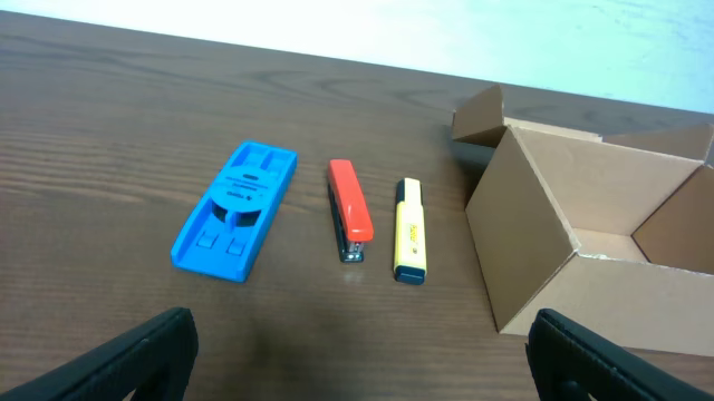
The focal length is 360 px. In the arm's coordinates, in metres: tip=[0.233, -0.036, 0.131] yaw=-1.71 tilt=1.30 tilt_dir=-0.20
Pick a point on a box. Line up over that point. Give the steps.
Box: pixel (591, 206)
Going straight down, the gripper lands: below the picture
Error right in the picture ≈ 0.240 m
Error up in the picture ≈ 0.198 m
Picture right, in the arm's axes = (cos(yaw), sin(yaw)) = (cos(-1.71), sin(-1.71)) = (-0.139, -0.990)
Picture up, in the arm's axes = (-sin(yaw), cos(yaw)) = (0.990, -0.139)
Move = error right * picture right + error up * picture up = 0.240 * (-0.139, -0.990) + 0.198 * (0.990, -0.139) = (0.163, -0.265) m
Target = tip + move = (0.233, -0.036) + (0.163, -0.265) = (0.396, -0.301) m
Length of the move = sqrt(0.163^2 + (-0.265)^2) = 0.311 m
Already lined up (within 0.02 m)? 0.311 >= 0.02, so no
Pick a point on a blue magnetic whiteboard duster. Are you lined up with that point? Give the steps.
Blue magnetic whiteboard duster: pixel (221, 235)
Going straight down, the gripper lands: below the picture
Error right in the picture ≈ -0.080 m
Error up in the picture ≈ 0.135 m
Picture right, in the arm's axes = (cos(yaw), sin(yaw)) = (cos(-1.71), sin(-1.71)) = (-0.139, -0.990)
Picture up, in the arm's axes = (-sin(yaw), cos(yaw)) = (0.990, -0.139)
Move = error right * picture right + error up * picture up = -0.080 * (-0.139, -0.990) + 0.135 * (0.990, -0.139) = (0.145, 0.060) m
Target = tip + move = (0.233, -0.036) + (0.145, 0.060) = (0.378, 0.024) m
Length of the move = sqrt(0.145^2 + 0.060^2) = 0.157 m
Lined up (within 0.02 m)? 0.157 >= 0.02, so no
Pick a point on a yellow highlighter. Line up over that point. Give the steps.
Yellow highlighter: pixel (409, 245)
Going straight down, the gripper lands: below the picture
Error right in the picture ≈ 0.067 m
Error up in the picture ≈ 0.148 m
Picture right, in the arm's axes = (cos(yaw), sin(yaw)) = (cos(-1.71), sin(-1.71)) = (-0.139, -0.990)
Picture up, in the arm's axes = (-sin(yaw), cos(yaw)) = (0.990, -0.139)
Move = error right * picture right + error up * picture up = 0.067 * (-0.139, -0.990) + 0.148 * (0.990, -0.139) = (0.137, -0.087) m
Target = tip + move = (0.233, -0.036) + (0.137, -0.087) = (0.370, -0.123) m
Length of the move = sqrt(0.137^2 + (-0.087)^2) = 0.162 m
Already lined up (within 0.02 m)? 0.162 >= 0.02, so no
